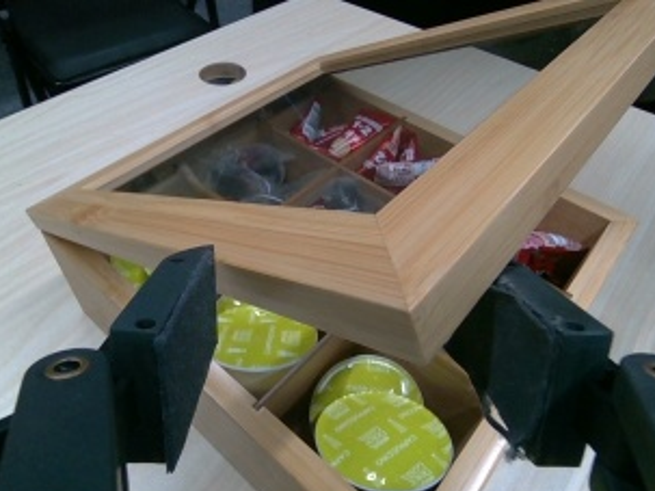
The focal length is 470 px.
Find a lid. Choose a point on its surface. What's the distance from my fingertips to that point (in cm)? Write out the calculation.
Where the fingertips would meet: pixel (338, 290), depth ≈ 11.4 cm
Lid: pixel (383, 440), depth ≈ 18.3 cm
Forward = object depth − fingertip depth = 18.3 − 11.4 = 6.9 cm
Right of the fingertips ≈ 2.4 cm
Down from the fingertips ≈ 6.3 cm
Total distance = √(forward² + right² + down²) = √(6.9² + 2.4² + 6.3²) = 9.6 cm
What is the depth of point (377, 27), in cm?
58.2
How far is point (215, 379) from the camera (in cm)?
18.9
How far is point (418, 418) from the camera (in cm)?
19.3
